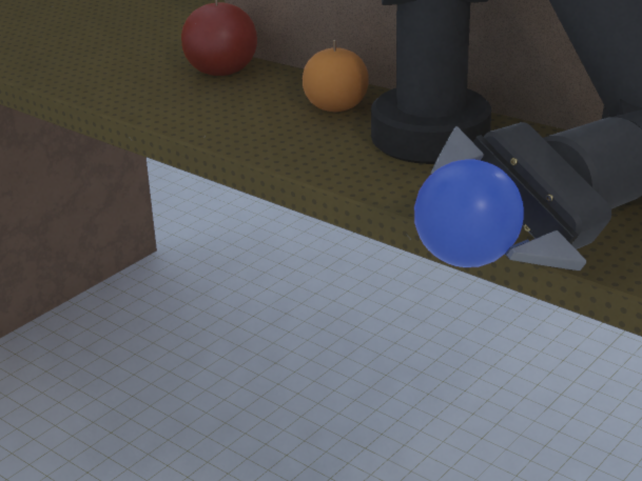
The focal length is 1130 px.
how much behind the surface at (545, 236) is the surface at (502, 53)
About 308 mm.
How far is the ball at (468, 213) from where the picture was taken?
About 665 mm.
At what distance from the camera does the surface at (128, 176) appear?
About 2479 mm.
